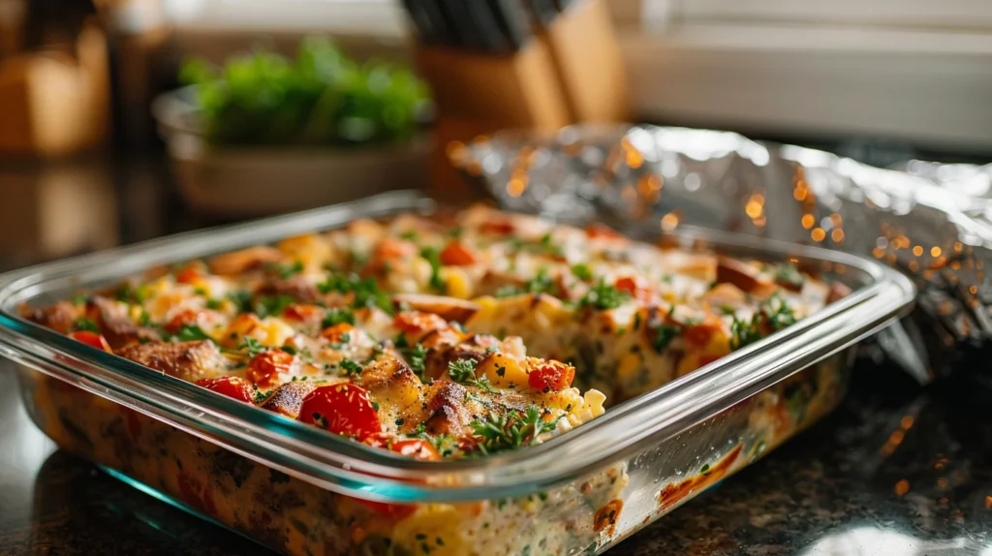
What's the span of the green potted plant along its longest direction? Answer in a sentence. The longest side of the green potted plant is approximately 0.178 m.
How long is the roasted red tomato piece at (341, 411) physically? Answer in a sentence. The object referred to as the roasted red tomato piece at (341, 411) is roughly 0.030 m long.
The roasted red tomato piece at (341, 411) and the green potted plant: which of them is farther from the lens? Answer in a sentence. As for the roasted red tomato piece at (341, 411) and the green potted plant, the farther away is the green potted plant.
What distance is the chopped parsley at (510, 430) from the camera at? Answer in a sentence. Relative to the camera, the chopped parsley at (510, 430) sits at a depth of 0.610 m.
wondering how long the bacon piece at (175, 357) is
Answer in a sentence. Lengthwise, the bacon piece at (175, 357) comes in at around 0.041 m.
